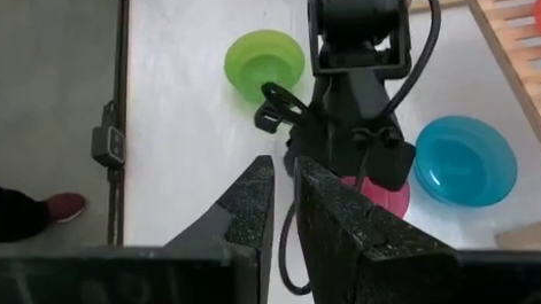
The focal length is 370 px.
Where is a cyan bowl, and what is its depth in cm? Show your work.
Location: (464, 160)
Edge pixels: (465, 116), (465, 205)
Size in the image = 205 - 116 = 89 px
Real size: about 11.6 cm
Distance = focal length * real size / size in the image = 370 * 11.6 / 89 = 48.2 cm
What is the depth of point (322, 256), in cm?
8.1
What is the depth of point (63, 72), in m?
1.85
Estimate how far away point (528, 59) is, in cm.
37.7
